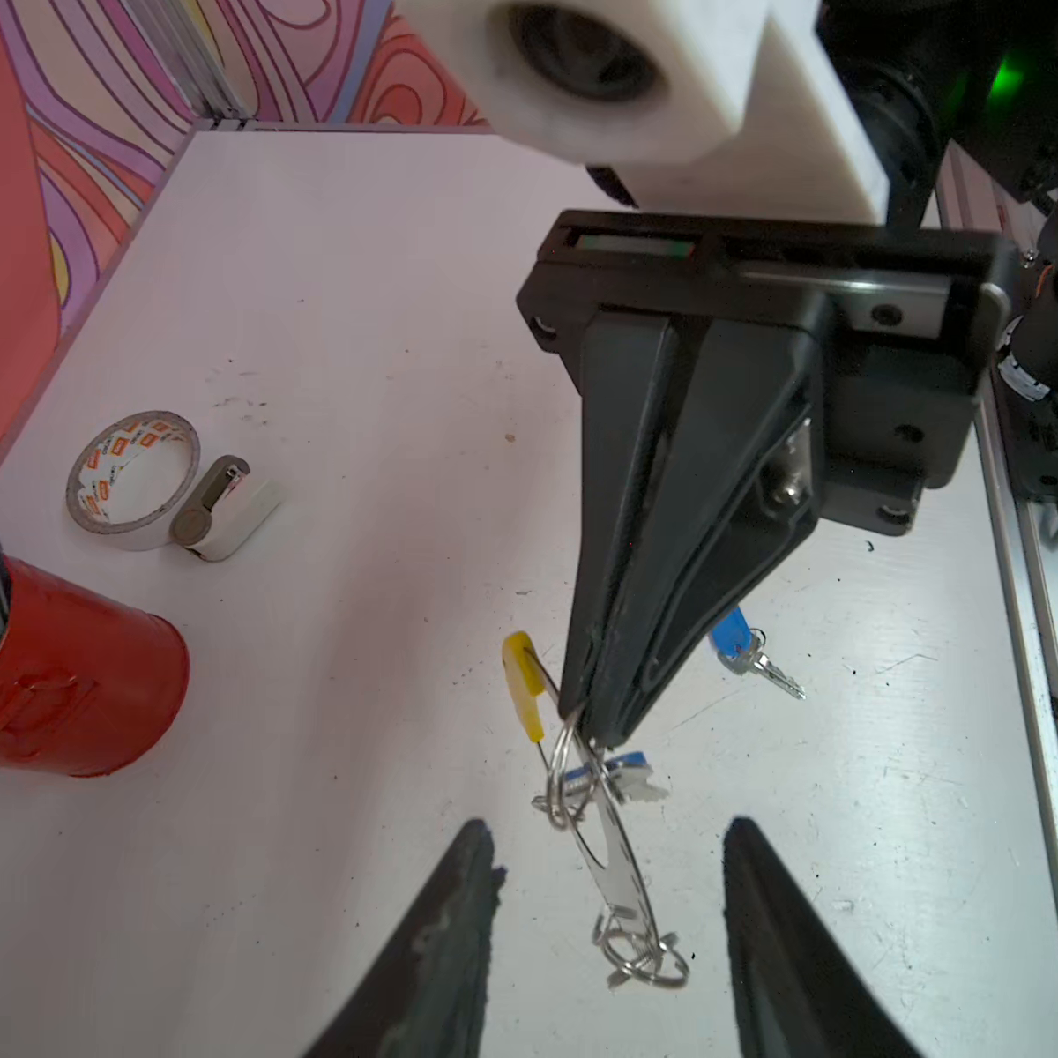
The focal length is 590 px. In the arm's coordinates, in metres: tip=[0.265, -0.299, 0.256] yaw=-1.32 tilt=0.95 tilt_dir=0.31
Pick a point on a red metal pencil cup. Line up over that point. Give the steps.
Red metal pencil cup: pixel (78, 692)
Going straight down, the gripper lands at: (640, 854)
Offset right in the picture ≈ -0.277 m
Offset up in the picture ≈ 0.068 m
Picture right, in the arm's axes = (cos(yaw), sin(yaw)) = (cos(-1.32), sin(-1.32)) = (0.248, -0.969)
Picture up, in the arm's axes = (-sin(yaw), cos(yaw)) = (0.969, 0.248)
Move = offset right × picture right + offset up × picture up = -0.277 × (0.248, -0.969) + 0.068 × (0.969, 0.248) = (-0.003, 0.285) m
Goal = tip + move = (0.265, -0.299) + (-0.003, 0.285) = (0.262, -0.014) m
Distance to move = √((-0.003)² + 0.285²) = 0.285 m
Already lined up (within 0.02 m)? 0.285 ≥ 0.02, so no
